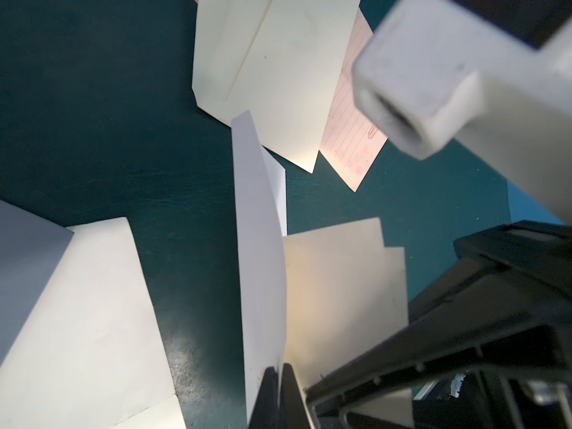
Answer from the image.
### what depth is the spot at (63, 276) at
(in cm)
14.0

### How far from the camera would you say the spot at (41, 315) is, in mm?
134

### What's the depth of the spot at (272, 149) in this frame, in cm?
21.0

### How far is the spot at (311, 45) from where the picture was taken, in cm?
22.9

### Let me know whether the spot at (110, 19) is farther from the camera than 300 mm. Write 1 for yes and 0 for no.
0

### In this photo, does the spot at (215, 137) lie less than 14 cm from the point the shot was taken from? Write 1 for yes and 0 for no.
0

